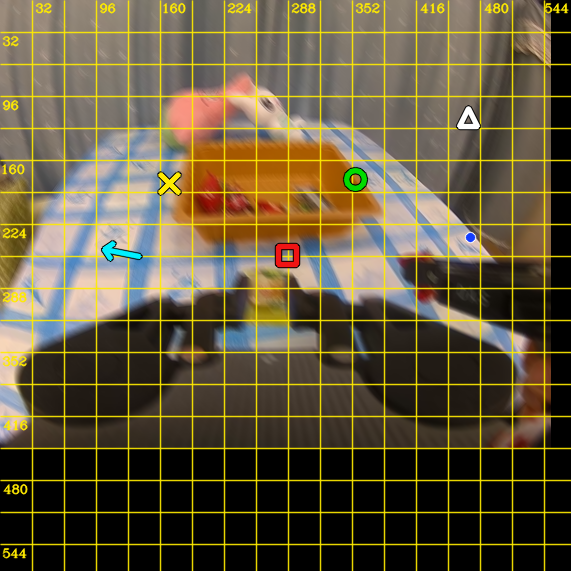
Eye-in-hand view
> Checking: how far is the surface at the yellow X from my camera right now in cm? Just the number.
45.3
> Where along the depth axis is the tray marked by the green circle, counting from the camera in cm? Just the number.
38.4
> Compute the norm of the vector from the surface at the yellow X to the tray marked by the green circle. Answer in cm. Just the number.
32.9
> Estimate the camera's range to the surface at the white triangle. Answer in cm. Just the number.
85.2
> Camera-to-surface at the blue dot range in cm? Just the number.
38.0
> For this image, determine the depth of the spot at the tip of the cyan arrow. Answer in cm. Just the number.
31.6
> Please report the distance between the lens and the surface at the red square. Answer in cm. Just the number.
33.9
